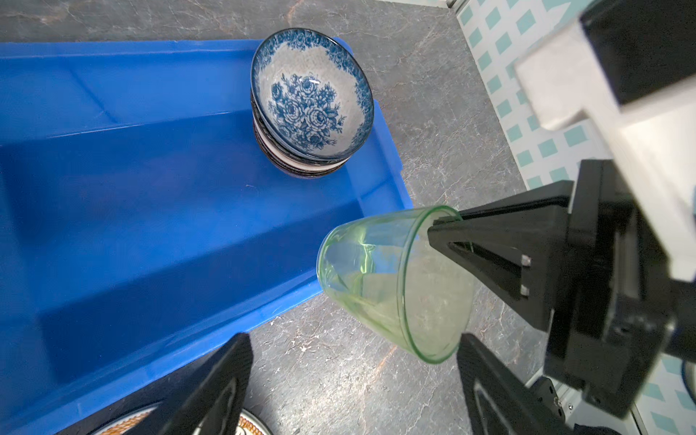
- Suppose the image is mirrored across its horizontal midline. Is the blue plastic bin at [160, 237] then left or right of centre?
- Left.
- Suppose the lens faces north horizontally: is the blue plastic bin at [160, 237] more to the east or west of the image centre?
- West.
